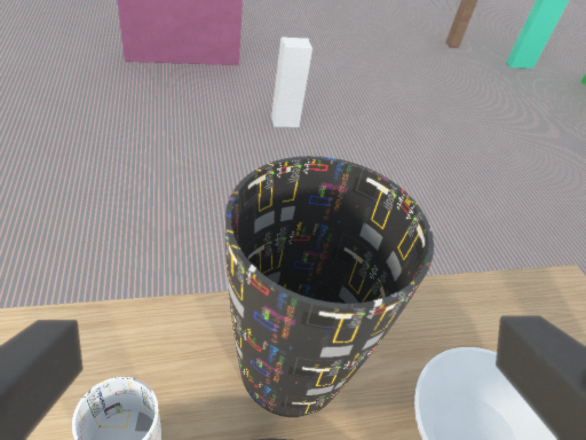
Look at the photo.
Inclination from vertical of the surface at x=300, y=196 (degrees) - 4 degrees
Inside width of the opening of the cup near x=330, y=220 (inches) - 3.7 in
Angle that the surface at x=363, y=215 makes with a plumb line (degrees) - 4 degrees
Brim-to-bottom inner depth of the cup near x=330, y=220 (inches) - 5.4 in
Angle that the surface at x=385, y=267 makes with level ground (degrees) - 85 degrees
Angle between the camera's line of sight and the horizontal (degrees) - 44 degrees
